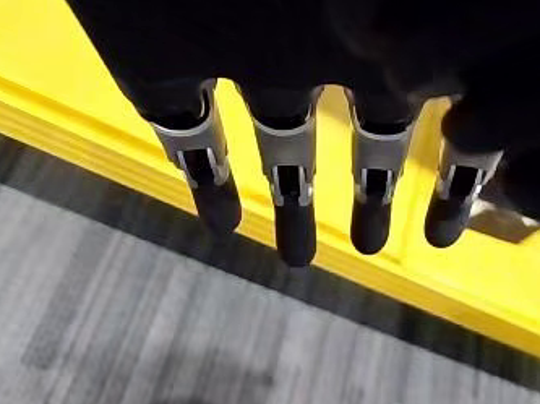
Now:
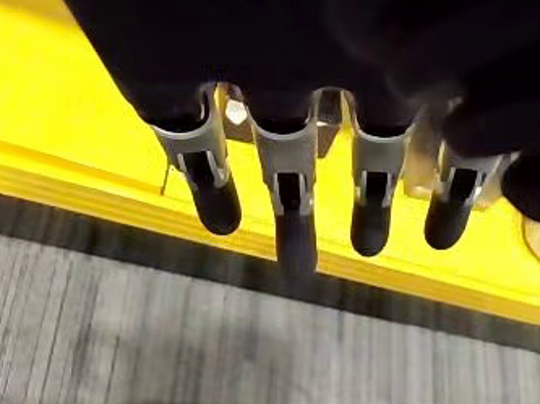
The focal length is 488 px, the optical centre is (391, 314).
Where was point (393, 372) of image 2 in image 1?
out of view
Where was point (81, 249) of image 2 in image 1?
[284, 289]
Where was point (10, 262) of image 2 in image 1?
[233, 294]
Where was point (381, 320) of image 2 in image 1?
[512, 383]
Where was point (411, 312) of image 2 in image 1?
[537, 379]
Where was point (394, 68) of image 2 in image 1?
on the gripper
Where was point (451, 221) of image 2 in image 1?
on the gripper
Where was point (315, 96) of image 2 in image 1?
on the gripper
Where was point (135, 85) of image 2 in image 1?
on the gripper
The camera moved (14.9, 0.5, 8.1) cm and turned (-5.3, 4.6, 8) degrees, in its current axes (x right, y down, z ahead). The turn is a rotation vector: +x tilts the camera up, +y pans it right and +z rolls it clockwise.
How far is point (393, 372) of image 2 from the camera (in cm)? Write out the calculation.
Same point in image 1: out of view, so can't triangulate
Depth ≈ 68.4 cm
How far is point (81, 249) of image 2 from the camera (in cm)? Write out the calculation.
Same point in image 1: (284, 289)
Lens distortion: small
Corrected for the turn = (284, 289) rotated by (5.3, -4.6, -8) degrees = (235, 261)
Disparity in x = 235 - 81 = 154 px
Pixels from centre = 235 - 391 = -156 px
Depth = (focal length * move right - pixels from centre * move ahead) / disparity = (488 * 14.9 - (-156) * 8.1) / 154 = (7271.2 - (-1263.6)) / 154 = 8534.8 / 154 = 55.4 cm
